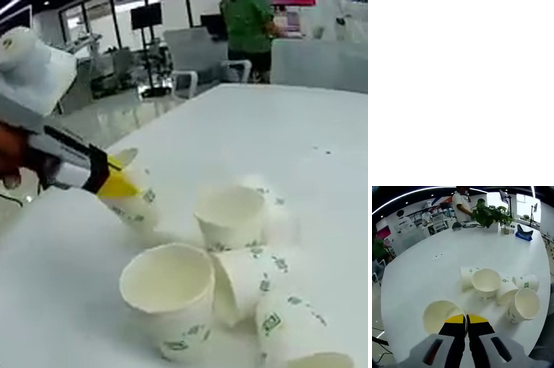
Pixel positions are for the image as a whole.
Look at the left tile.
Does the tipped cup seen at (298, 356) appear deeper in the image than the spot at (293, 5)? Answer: no
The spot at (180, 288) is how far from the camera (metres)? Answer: approx. 0.246 metres
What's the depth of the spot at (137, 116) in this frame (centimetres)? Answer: approx. 334.9 centimetres
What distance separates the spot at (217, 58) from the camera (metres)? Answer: approx. 2.327 metres
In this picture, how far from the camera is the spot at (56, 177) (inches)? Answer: approx. 10.4 inches
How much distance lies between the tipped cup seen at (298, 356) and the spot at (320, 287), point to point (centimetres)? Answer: approx. 14.6 centimetres
